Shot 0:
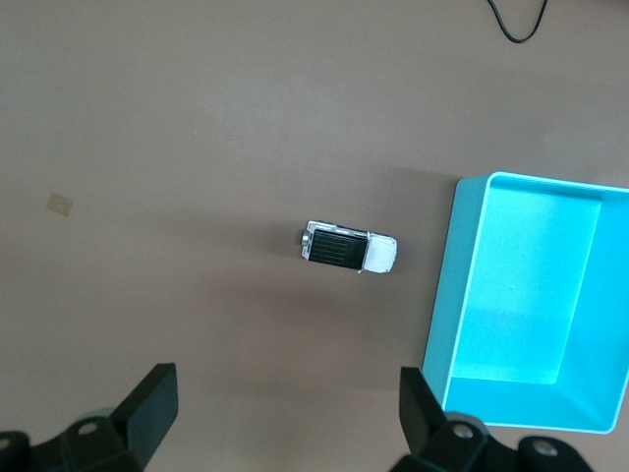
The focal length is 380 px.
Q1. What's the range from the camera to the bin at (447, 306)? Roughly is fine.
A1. I'd say 51 centimetres.

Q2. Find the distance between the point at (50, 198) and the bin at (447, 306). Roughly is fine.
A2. That's roughly 55 centimetres.

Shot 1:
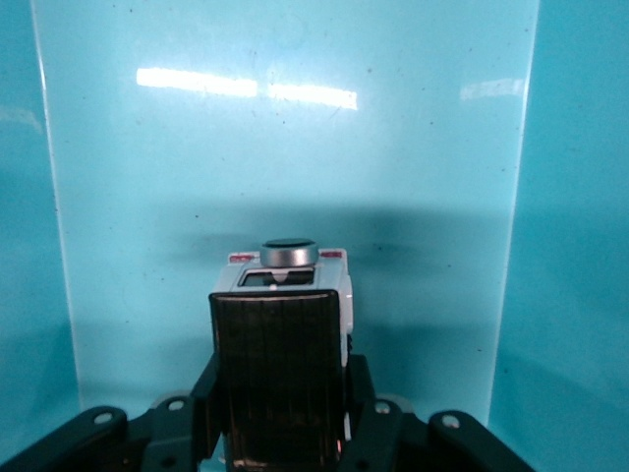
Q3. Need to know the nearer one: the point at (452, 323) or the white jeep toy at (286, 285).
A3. Looks like the white jeep toy at (286, 285).

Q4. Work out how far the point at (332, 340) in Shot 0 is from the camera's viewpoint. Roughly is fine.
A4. 56 centimetres or so.

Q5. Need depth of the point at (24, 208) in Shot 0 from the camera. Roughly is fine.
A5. Looks like 50 centimetres.

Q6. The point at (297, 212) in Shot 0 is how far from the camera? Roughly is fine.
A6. Approximately 52 centimetres.

